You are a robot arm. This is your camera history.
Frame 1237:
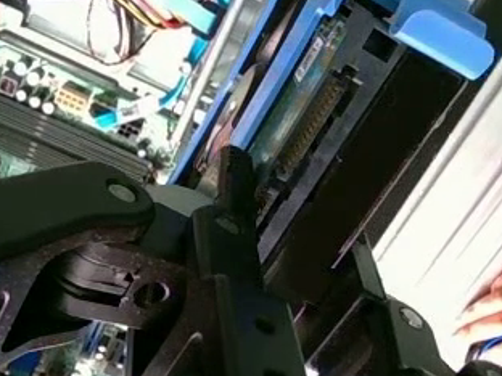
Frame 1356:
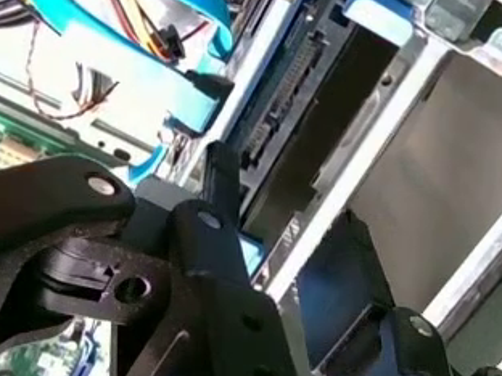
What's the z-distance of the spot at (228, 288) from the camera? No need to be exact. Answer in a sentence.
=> I'd say 10 centimeters.
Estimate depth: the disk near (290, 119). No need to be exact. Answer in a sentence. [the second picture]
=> Its depth is about 17 centimeters.
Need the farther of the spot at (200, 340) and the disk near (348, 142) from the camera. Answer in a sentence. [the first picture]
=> That's the disk near (348, 142).
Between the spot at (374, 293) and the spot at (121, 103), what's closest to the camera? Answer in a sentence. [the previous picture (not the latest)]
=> The spot at (374, 293) sits closer.
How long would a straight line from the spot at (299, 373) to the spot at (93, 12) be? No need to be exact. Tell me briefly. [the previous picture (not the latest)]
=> Close to 37 centimeters.
